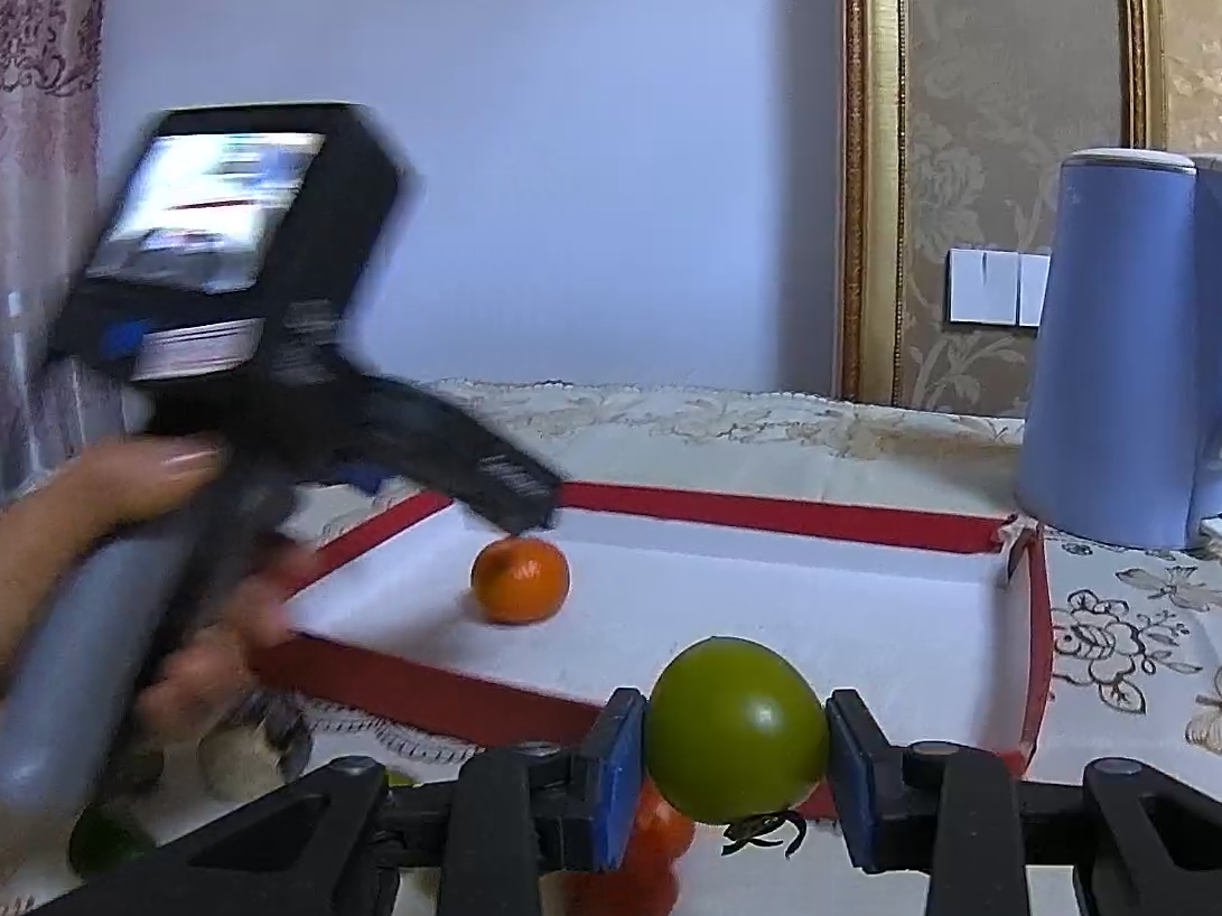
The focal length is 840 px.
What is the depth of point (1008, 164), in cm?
91.2
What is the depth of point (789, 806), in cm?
13.0
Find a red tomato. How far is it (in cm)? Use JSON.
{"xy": [622, 902], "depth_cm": 19.9}
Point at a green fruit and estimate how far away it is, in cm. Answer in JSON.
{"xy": [734, 725], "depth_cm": 12.7}
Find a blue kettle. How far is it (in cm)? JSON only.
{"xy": [1145, 417], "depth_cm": 43.3}
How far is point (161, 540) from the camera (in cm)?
16.8
